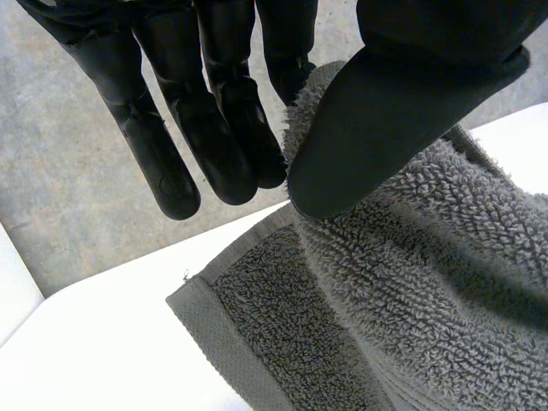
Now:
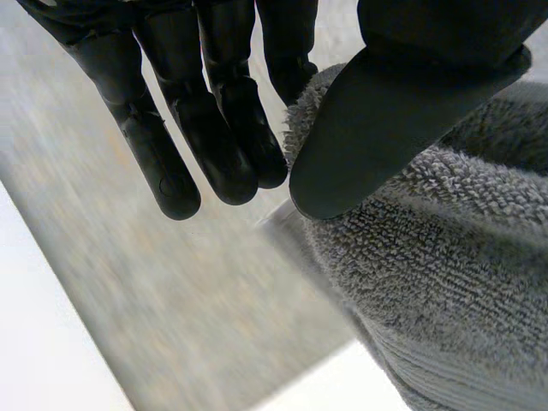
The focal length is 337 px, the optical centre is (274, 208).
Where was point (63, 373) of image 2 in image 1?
out of view
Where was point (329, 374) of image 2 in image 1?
[221, 233]
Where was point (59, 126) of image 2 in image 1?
out of view
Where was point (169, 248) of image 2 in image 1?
[68, 67]
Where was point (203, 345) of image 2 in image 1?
[96, 184]
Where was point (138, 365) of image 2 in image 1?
[16, 189]
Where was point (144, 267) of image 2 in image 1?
[33, 81]
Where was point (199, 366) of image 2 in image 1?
[89, 204]
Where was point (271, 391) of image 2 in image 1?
[162, 243]
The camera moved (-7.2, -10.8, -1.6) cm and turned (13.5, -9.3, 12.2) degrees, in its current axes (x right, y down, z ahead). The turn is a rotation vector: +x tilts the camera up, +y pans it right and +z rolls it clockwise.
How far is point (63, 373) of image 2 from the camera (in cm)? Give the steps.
Same point in image 1: out of view, so can't triangulate
Estimated depth ~ 51.6 cm
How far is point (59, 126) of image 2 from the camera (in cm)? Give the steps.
Same point in image 1: out of view, so can't triangulate
Estimated depth ~ 66.8 cm
